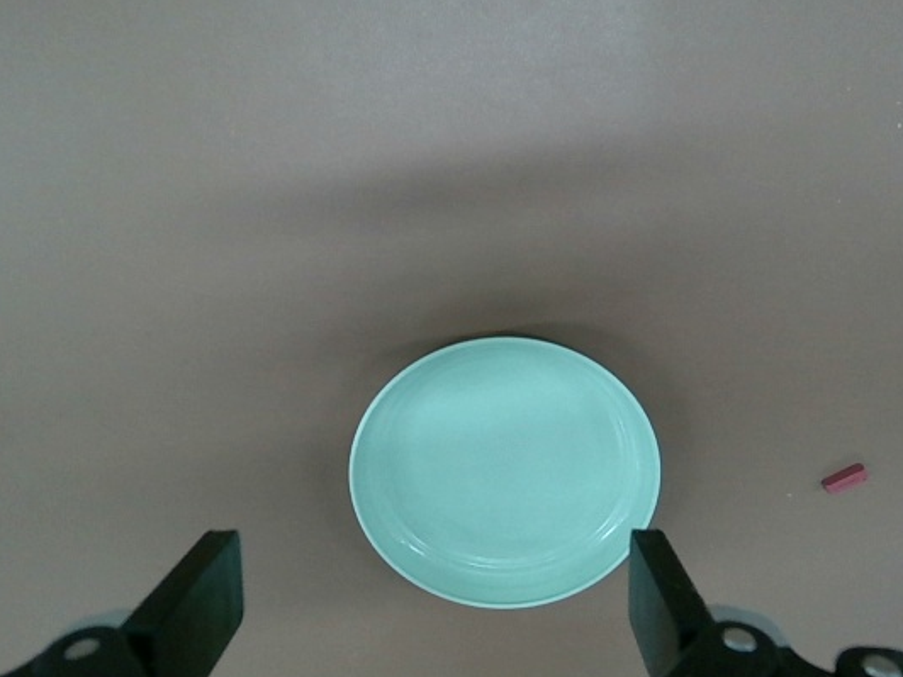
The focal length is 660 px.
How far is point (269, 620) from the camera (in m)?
0.48
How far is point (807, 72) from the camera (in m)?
0.37
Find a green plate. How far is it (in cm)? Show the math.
Pixel: (504, 465)
Opposite edges: (350, 472), (659, 472)
Size in pixels = 659 - 350 = 309 px
Real size ~ 19.5 cm
Depth = focal length * real size / size in pixels = 660 * 19.5 / 309 = 41.7 cm
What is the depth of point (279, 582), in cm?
47.0
